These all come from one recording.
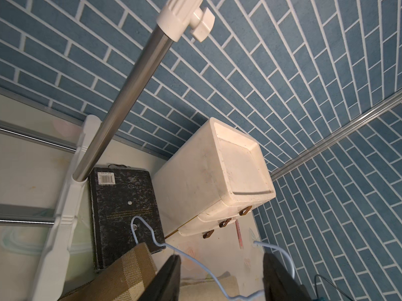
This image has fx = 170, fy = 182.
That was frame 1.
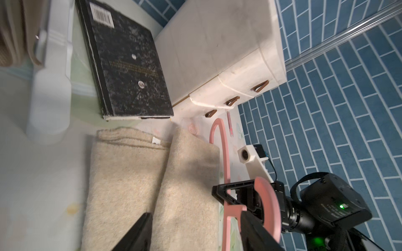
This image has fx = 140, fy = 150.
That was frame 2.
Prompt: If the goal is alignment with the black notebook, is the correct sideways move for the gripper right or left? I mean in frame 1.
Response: Left.

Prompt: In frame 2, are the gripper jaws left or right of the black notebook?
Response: Right.

